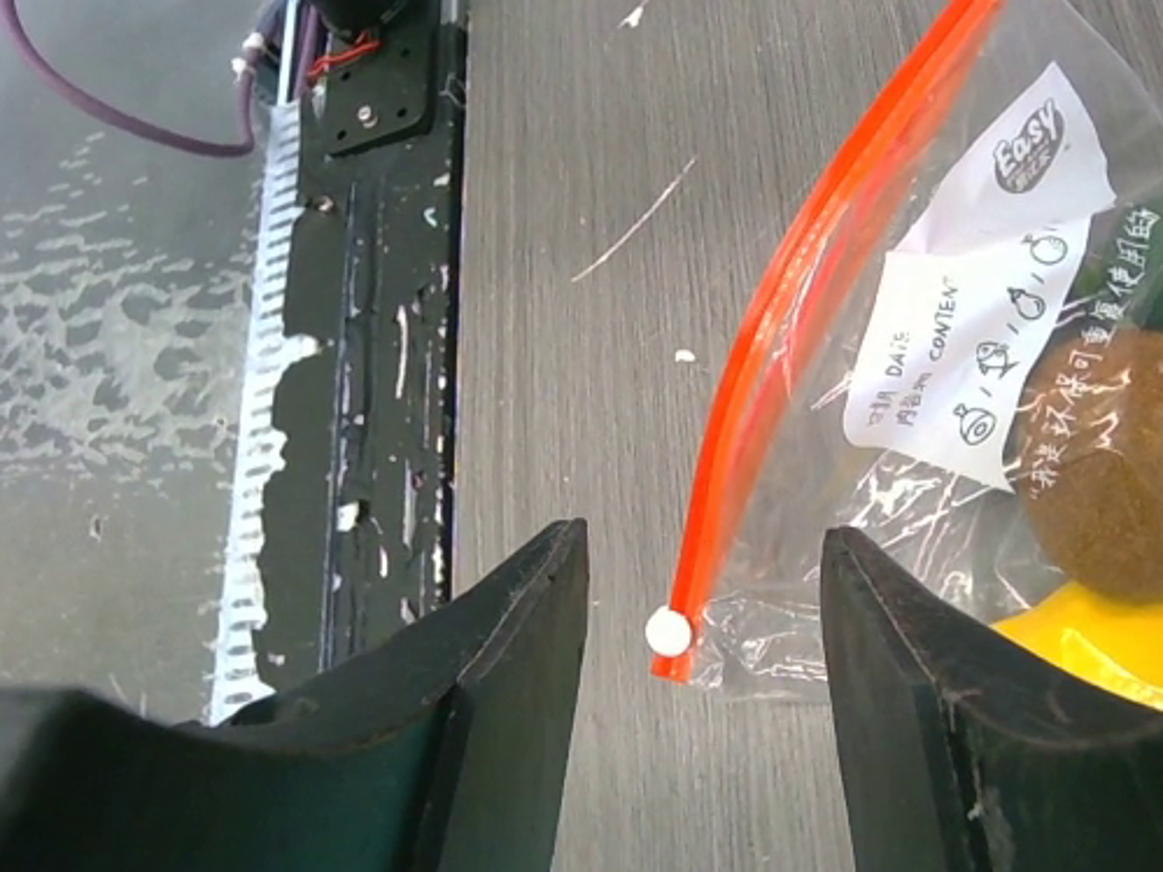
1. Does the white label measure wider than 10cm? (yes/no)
No.
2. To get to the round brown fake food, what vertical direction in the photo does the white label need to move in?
down
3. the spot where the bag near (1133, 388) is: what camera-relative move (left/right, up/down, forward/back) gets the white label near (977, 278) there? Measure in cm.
3.5 to the right; 3.0 down; 1.5 back
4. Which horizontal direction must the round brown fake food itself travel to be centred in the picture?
left
